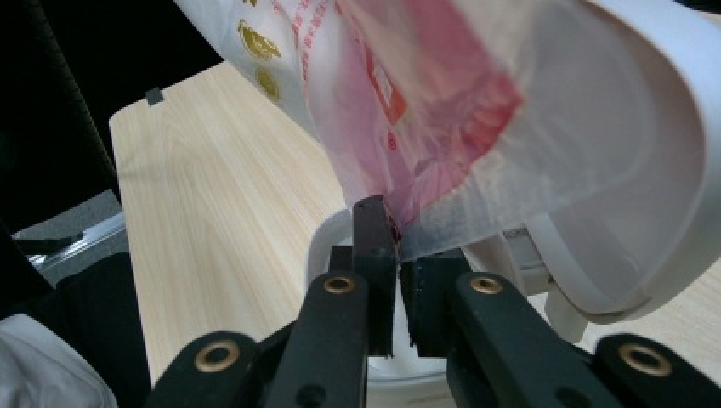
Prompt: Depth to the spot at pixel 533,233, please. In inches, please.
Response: Depth: 4.9 in.

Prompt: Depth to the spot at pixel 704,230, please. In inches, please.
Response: Depth: 2.6 in.

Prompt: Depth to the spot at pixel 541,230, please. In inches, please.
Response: Depth: 4.8 in.

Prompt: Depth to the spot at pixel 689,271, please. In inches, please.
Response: Depth: 2.9 in.

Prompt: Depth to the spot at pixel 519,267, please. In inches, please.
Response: Depth: 4.6 in.

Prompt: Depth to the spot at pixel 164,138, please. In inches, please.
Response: Depth: 16.8 in.

